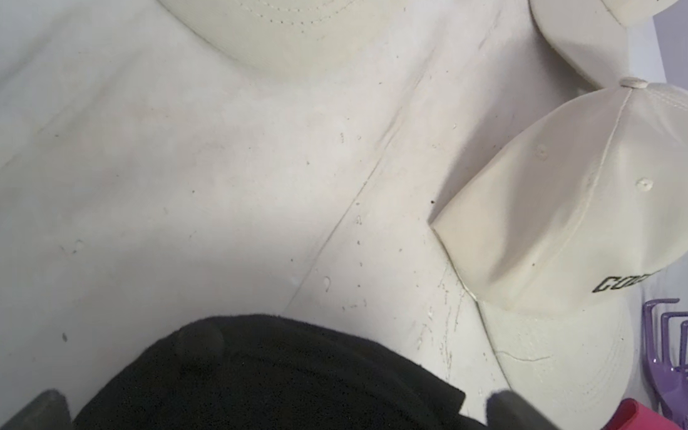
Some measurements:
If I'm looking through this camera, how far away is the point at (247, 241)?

17 centimetres

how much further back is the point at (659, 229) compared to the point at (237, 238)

10 centimetres

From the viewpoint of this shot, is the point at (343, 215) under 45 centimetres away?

Yep

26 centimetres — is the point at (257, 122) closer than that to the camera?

Yep

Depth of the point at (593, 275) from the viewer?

27 centimetres

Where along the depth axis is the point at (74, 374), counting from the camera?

12 centimetres

